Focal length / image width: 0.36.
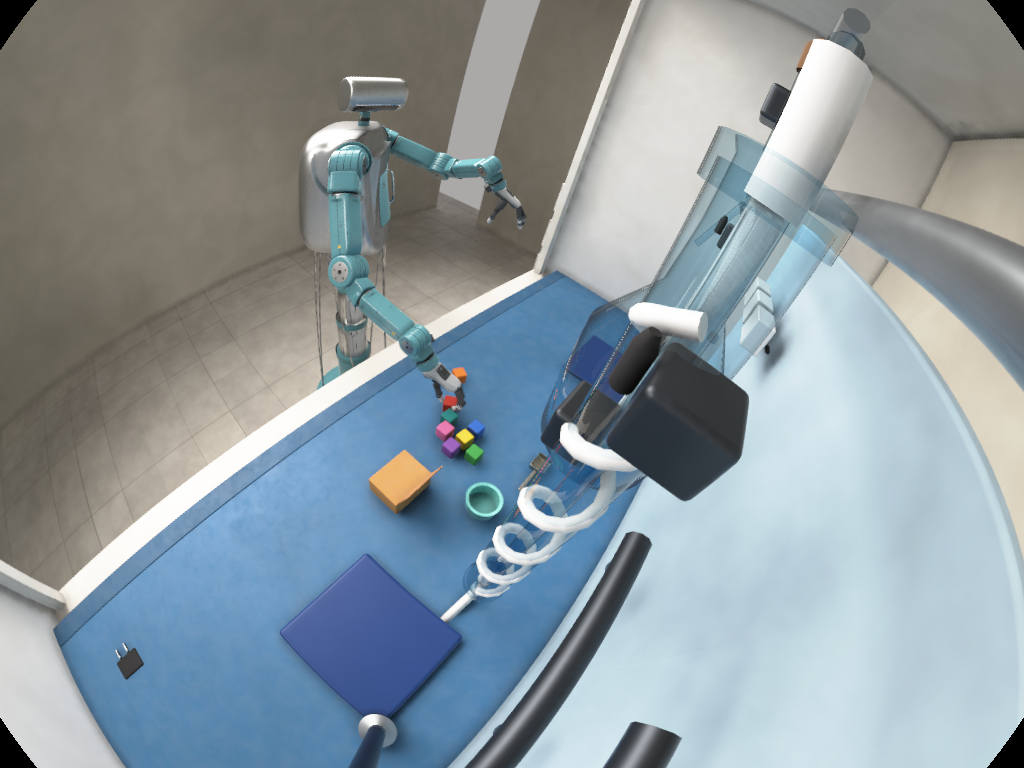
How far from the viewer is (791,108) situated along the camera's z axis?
0.339 feet

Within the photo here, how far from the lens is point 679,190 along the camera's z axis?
1356 millimetres

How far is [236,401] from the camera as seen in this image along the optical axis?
182.7cm

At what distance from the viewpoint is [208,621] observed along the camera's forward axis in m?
0.51

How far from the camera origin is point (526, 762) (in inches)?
12.60

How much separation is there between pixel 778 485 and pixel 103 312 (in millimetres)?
3695

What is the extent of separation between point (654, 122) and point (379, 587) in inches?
75.69

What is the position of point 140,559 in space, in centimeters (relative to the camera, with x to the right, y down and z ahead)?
(-94.3, 44.5, 51.0)

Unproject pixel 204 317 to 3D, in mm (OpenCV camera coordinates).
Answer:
(-2418, -523, 2155)

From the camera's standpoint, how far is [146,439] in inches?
56.14

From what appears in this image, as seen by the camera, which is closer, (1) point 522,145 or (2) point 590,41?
(2) point 590,41

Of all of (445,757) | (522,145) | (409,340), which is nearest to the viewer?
(445,757)

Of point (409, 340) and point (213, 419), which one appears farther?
point (213, 419)

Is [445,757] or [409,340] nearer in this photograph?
[445,757]

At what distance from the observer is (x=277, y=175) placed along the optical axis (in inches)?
91.42

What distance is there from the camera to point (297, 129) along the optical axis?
7.131 ft

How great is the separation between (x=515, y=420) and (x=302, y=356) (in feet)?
5.87

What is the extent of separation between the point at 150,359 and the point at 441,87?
3.74m

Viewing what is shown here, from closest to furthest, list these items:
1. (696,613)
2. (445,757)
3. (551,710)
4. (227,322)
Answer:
(551,710)
(696,613)
(445,757)
(227,322)

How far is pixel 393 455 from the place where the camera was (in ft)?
3.17

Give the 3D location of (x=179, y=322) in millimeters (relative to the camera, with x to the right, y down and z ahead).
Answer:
(-2629, -486, 2045)

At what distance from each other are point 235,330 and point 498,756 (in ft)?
9.70

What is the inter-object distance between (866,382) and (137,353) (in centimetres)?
353.4
